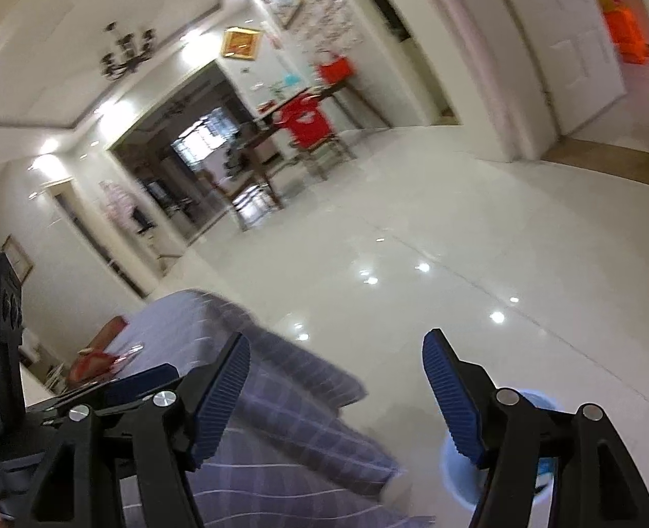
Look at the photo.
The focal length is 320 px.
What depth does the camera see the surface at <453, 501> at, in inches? 22.6 inches.
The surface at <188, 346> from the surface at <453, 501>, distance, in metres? 0.716 metres.
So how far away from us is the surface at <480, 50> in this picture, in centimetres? 103.8 centimetres.
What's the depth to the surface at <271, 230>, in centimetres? 276.9 centimetres.
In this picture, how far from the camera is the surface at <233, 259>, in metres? 2.800 metres.
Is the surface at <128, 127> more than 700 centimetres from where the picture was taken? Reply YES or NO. NO.
